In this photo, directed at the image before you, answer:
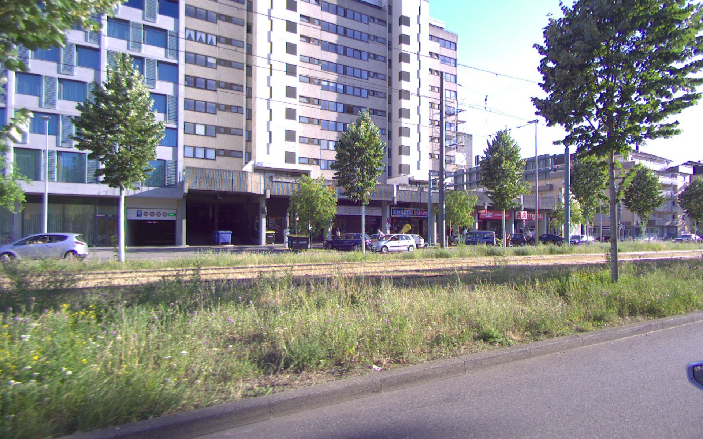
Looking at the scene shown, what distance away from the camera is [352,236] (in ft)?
107

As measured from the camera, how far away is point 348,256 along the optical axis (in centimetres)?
1556

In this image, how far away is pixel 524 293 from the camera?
6933mm

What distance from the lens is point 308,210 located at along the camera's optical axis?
3127 cm

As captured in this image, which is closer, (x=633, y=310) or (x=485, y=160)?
(x=633, y=310)

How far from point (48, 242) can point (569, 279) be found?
22506 mm

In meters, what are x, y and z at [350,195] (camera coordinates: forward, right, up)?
(17.69, -0.18, 1.28)

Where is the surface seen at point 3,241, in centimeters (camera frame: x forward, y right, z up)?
(2778, -2702, -148)

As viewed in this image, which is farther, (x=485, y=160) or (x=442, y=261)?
(x=485, y=160)

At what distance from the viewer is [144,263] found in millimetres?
12027

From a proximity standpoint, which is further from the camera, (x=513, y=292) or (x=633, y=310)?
(x=513, y=292)

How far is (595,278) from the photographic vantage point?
763cm

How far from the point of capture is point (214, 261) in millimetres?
13184

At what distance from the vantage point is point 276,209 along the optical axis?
4242 cm

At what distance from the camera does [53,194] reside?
30.1 m

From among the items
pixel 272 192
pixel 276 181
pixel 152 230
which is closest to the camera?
pixel 276 181

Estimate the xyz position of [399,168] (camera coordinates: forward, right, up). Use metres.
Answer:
(54.95, 6.93, 7.93)

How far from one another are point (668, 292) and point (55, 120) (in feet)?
125

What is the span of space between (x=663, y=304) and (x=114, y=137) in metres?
15.1

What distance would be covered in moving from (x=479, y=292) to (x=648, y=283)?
10.6ft

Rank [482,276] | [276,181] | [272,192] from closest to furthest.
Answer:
[482,276]
[276,181]
[272,192]

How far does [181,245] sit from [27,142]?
1329cm

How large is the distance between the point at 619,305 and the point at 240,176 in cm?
3018
